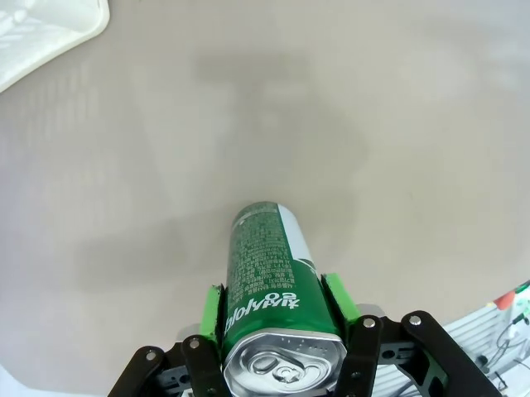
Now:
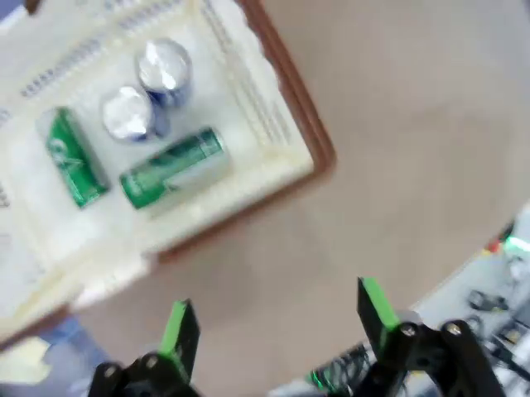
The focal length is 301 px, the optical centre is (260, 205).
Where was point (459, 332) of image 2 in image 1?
on the gripper
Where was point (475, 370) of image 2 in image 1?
on the gripper
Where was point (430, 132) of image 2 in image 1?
[475, 69]
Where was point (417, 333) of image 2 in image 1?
on the gripper
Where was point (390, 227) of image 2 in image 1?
[356, 219]
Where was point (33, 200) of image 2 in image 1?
out of view
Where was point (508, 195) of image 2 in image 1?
out of view
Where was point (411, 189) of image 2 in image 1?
[420, 158]
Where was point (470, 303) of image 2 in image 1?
hidden
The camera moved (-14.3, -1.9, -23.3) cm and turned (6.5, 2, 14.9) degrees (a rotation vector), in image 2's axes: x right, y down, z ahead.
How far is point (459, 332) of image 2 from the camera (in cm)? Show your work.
Same point in image 1: it moves with the camera, so can't triangulate
Estimated depth ≈ 9.1 cm
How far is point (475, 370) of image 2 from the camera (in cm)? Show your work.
Same point in image 1: it moves with the camera, so can't triangulate
Estimated depth ≈ 7.2 cm
